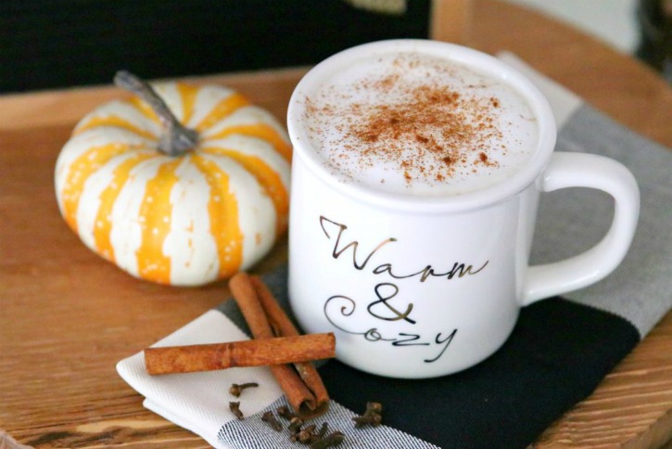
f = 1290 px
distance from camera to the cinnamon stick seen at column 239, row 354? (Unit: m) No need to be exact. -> about 0.46 m
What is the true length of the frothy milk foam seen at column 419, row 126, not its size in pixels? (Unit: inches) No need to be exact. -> about 3 in
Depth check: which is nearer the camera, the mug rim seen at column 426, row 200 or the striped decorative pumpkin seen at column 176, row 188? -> the mug rim
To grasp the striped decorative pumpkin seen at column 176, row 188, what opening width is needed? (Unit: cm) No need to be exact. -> about 9 cm
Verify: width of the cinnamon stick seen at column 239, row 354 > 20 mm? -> no
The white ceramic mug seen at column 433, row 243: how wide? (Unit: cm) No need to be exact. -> about 12 cm
